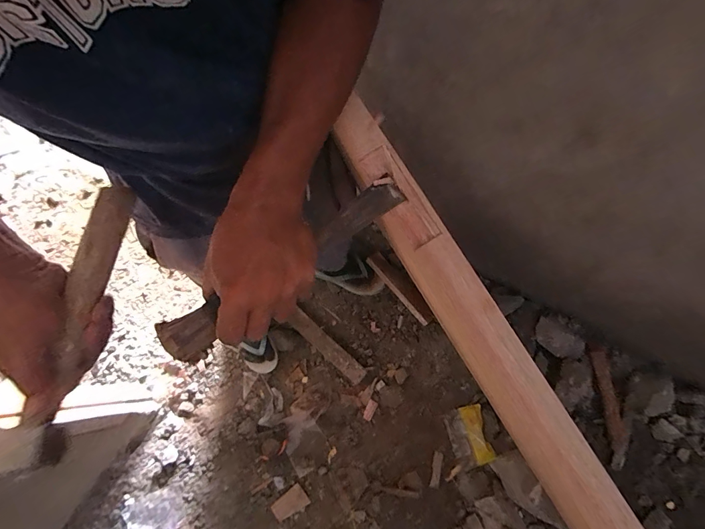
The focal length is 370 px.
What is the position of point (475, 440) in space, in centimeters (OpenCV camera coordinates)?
(33.6, 47.9, 102.0)

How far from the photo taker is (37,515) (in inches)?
30.18

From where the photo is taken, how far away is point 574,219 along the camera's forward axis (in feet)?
2.21

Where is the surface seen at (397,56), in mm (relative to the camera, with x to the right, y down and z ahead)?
(66, -307, 553)

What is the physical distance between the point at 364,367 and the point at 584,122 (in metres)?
0.80

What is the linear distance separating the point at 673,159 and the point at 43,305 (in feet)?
2.32

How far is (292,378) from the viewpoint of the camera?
3.571 ft

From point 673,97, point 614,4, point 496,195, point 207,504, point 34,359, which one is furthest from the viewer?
point 207,504

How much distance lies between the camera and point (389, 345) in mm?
1091

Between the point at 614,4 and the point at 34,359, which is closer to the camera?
the point at 34,359

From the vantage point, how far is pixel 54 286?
0.33 metres

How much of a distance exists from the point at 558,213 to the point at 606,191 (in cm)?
11.2

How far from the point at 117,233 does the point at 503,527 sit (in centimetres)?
111.0

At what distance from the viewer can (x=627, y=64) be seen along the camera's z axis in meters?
0.41

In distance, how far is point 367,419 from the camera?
104.8 centimetres

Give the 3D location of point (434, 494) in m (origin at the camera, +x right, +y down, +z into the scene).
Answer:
(0.218, 0.610, 0.993)

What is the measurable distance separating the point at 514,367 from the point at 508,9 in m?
0.40

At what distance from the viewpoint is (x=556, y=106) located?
50.4 centimetres

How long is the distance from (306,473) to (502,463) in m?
0.52

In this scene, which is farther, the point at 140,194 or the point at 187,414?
the point at 187,414

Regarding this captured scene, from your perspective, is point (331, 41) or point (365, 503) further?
point (365, 503)

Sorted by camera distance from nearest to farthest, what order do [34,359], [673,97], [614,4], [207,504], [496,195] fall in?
[34,359] < [614,4] < [673,97] < [496,195] < [207,504]

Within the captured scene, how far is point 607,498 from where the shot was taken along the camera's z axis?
11.56 inches
